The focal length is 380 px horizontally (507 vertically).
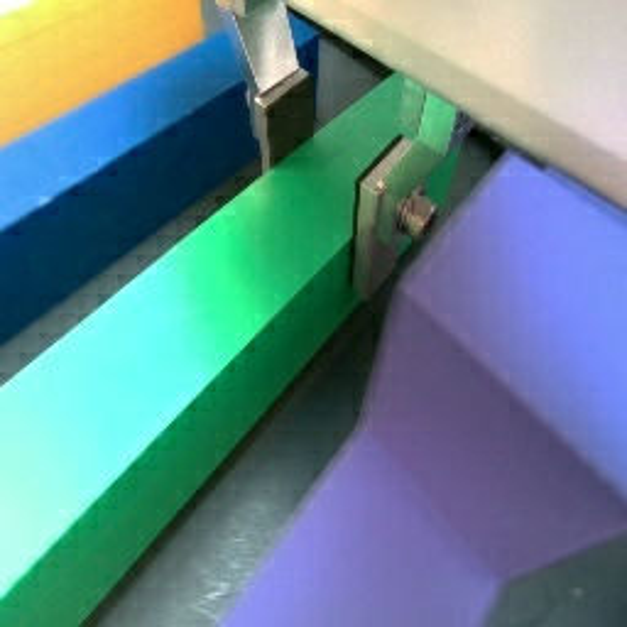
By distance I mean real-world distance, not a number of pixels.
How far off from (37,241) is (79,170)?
0.026 m

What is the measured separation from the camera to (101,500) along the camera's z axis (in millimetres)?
94

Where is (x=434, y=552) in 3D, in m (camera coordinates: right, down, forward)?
(0.023, 0.032, 0.067)

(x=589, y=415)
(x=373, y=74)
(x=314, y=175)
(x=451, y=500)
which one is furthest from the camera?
(x=373, y=74)

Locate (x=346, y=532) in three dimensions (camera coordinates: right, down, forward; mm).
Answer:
(7, 30, 68)

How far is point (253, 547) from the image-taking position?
12.8 centimetres

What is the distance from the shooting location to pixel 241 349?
11.2 cm

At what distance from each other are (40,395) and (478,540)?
11.0 cm

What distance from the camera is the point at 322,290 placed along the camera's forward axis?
0.133 meters

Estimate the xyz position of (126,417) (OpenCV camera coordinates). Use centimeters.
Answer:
(-4.8, 2.1, 10.2)

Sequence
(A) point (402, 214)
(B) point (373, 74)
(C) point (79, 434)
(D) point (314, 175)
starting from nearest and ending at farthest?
1. (C) point (79, 434)
2. (A) point (402, 214)
3. (D) point (314, 175)
4. (B) point (373, 74)

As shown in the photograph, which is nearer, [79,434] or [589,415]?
[589,415]

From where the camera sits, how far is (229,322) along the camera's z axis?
117mm

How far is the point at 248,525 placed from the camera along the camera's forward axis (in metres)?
0.131

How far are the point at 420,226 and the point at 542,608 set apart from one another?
0.100 metres

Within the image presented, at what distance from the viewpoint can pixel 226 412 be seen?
123 millimetres

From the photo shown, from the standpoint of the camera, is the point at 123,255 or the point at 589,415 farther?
the point at 123,255

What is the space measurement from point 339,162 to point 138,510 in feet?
0.376

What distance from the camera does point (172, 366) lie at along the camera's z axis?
110 millimetres

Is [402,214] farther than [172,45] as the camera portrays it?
No

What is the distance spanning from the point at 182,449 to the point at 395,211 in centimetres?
8.5

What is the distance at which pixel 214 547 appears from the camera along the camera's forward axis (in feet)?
0.417
